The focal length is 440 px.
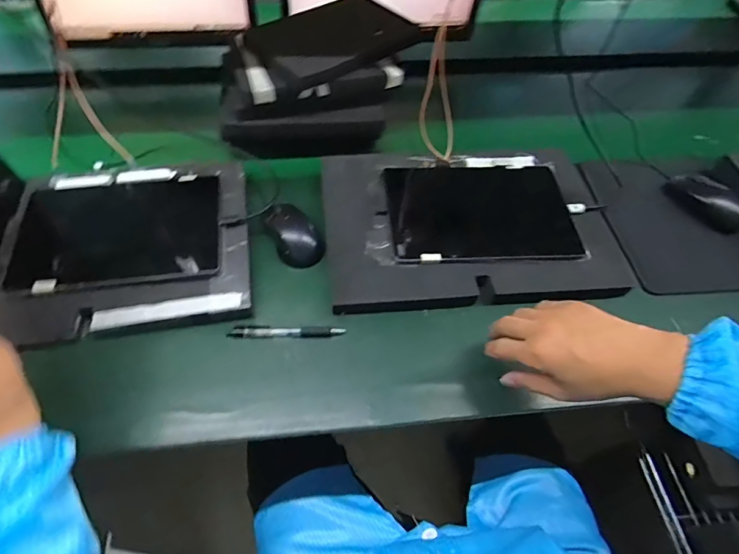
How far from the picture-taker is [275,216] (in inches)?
23.54

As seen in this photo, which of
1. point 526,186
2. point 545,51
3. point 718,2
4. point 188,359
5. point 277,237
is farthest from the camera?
point 545,51

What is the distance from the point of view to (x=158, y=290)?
518mm

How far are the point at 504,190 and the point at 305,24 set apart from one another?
0.461 m

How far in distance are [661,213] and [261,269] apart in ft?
1.918

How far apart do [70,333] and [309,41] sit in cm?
63.2

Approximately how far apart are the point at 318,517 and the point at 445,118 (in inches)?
23.09

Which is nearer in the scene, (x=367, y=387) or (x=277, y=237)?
(x=367, y=387)

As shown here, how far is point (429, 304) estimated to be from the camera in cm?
56.0

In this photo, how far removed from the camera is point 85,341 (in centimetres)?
49.7

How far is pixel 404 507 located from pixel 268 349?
671mm

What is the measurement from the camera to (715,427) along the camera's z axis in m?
0.357

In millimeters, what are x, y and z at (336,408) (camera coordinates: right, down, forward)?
(-37, 145, 482)

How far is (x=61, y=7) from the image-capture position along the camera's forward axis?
0.707 metres

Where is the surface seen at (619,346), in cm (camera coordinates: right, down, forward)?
(21.9, 6.1, 40.4)

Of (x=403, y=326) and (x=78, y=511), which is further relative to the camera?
(x=403, y=326)

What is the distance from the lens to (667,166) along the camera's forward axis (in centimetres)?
74.0

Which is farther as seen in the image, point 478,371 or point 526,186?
point 526,186

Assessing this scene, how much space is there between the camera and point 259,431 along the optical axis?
0.462 m

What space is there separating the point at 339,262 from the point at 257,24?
1.659 feet

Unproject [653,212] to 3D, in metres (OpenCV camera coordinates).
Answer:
(0.413, -0.094, 0.672)

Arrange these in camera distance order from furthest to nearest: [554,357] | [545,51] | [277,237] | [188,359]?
[545,51] > [277,237] > [188,359] > [554,357]

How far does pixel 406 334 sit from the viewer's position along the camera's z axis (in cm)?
55.0
